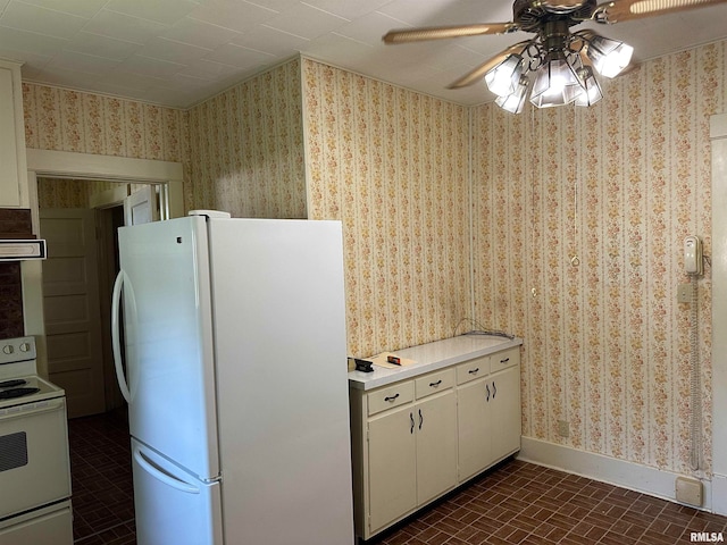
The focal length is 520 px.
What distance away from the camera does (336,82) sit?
3018 millimetres

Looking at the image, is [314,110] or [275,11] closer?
[275,11]

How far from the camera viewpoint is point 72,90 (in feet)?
10.5

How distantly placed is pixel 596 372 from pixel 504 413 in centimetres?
67

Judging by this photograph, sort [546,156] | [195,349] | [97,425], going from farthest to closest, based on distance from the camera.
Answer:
1. [97,425]
2. [546,156]
3. [195,349]

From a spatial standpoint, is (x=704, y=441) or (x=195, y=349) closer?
(x=195, y=349)

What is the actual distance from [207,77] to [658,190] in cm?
277

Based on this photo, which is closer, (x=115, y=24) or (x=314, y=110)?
(x=115, y=24)

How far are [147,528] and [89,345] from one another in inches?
119

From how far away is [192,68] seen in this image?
2930 mm

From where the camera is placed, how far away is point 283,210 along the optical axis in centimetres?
302

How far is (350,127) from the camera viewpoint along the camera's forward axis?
3.10 m

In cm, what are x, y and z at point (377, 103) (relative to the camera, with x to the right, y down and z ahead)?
(9, -106, 326)

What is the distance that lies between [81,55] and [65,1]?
0.62 m

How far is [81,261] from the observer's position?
16.3ft

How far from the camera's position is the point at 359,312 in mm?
3176

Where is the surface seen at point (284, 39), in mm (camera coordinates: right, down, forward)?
(-396, -1170, 2598)

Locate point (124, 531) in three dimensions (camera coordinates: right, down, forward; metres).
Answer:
(-1.37, 1.49, 2.98)

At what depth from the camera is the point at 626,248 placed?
10.6 ft

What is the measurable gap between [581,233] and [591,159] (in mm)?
478

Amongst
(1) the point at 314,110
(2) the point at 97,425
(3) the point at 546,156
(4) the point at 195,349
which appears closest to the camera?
(4) the point at 195,349

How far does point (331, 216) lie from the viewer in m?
2.98

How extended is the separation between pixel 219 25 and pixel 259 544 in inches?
90.6
